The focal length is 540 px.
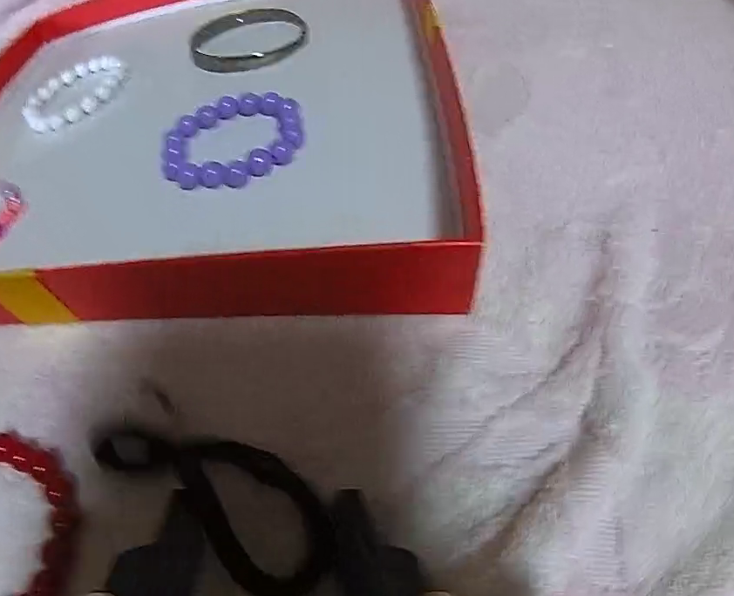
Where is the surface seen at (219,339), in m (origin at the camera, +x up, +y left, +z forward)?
(-0.012, 0.043, 0.152)

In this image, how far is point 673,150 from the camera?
0.21m

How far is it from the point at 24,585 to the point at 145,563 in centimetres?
6.4

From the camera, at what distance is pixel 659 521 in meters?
0.11

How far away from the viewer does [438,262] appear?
135 mm

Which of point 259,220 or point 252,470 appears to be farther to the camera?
point 259,220

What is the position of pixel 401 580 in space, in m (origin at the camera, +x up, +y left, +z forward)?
(-0.048, -0.008, 0.083)

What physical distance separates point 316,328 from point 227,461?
0.149 ft

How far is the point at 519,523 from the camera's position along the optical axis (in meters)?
0.11

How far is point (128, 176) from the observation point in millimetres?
198

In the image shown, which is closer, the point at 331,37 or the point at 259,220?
the point at 259,220

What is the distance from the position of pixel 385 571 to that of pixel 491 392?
6.5 cm

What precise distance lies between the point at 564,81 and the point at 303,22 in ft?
0.45

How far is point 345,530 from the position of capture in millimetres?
98

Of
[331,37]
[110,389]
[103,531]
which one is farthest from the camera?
[331,37]

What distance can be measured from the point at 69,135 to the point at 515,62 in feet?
0.73

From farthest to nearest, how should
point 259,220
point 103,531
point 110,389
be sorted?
point 259,220, point 110,389, point 103,531

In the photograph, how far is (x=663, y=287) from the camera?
161 millimetres

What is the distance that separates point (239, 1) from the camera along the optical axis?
0.983 ft

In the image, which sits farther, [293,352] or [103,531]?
[293,352]

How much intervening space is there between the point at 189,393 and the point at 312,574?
62 mm

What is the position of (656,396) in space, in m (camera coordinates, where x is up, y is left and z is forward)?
(-0.025, -0.084, 0.135)

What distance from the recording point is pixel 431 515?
0.390 feet
